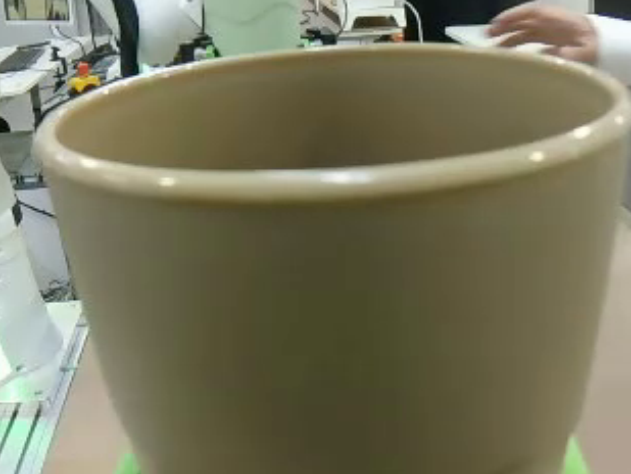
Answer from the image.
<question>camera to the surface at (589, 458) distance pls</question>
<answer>48.2 centimetres</answer>
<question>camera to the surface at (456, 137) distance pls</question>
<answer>11.6 centimetres</answer>
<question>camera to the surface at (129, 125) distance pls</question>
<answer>10.5 centimetres</answer>
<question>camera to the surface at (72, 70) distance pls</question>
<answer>256.5 centimetres</answer>
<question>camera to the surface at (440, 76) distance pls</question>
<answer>11.6 centimetres</answer>
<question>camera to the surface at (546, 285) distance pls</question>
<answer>7.0 centimetres</answer>
